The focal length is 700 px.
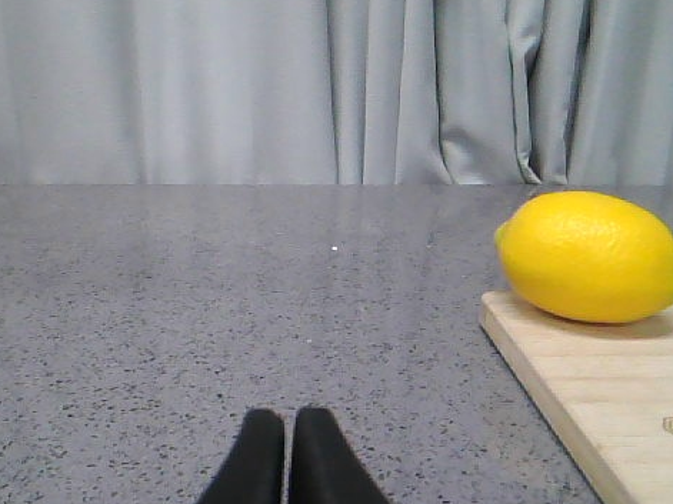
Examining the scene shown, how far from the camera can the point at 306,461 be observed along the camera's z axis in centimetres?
9.4

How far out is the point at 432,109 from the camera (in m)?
0.705

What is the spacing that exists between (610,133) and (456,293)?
36.5 cm

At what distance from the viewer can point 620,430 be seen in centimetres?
27.6

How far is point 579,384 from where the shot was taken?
1.010 ft

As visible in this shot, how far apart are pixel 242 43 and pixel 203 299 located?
0.329 meters

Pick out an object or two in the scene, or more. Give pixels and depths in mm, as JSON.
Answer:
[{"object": "lemon", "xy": [595, 256], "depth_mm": 337}]

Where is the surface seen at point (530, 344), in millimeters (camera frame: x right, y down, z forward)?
(92, 44, 341)

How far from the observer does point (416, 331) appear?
1.296 ft

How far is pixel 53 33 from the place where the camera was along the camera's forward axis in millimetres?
641

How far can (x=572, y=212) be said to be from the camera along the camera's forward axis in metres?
0.352

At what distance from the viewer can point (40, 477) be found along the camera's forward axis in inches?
10.35

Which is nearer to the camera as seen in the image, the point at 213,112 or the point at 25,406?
the point at 25,406

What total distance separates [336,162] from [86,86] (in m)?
0.254

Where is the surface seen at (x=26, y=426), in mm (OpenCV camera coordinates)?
(-132, 74, 294)

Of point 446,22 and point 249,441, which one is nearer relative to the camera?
point 249,441

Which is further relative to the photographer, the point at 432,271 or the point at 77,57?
the point at 77,57

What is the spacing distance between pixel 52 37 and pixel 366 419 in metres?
0.510
